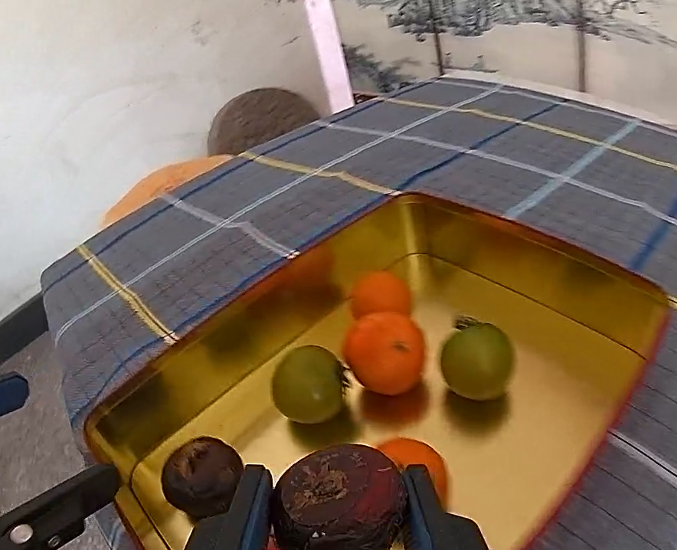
Prompt: What's the depth to the surface at (663, 501)? Reply in plain English.
Response: I'd estimate 0.150 metres.

Prompt: How far apart, point to point, are the surface at (65, 253) and the surface at (330, 51)? Reply in plain English.
Response: That's roughly 1.263 metres.

Prompt: Does the camera see the surface at (433, 313) from a shorter distance than the surface at (330, 51)? Reply YES or NO.
Response: YES

Prompt: Is the surface at (552, 279) in front of the surface at (639, 230), as seen from the camera? Reply YES or NO.
Response: YES

